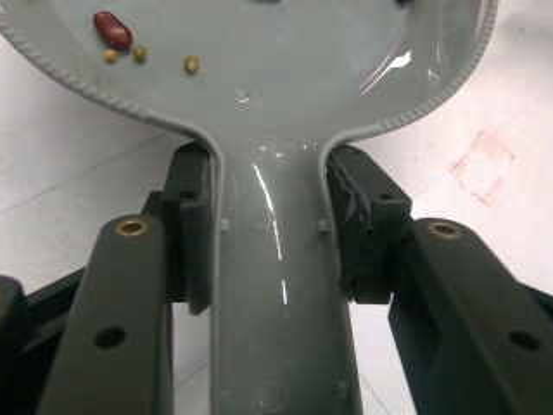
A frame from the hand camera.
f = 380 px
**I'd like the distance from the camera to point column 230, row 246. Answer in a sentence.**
That's 8.8 cm.

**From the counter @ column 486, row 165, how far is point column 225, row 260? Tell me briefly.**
Straight line: 18.7 cm.

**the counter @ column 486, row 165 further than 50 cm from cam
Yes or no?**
no

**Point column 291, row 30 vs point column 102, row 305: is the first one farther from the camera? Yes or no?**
yes

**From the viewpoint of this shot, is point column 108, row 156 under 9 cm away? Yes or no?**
no

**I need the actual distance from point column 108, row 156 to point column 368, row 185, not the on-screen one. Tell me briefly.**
Looks like 12.2 cm.

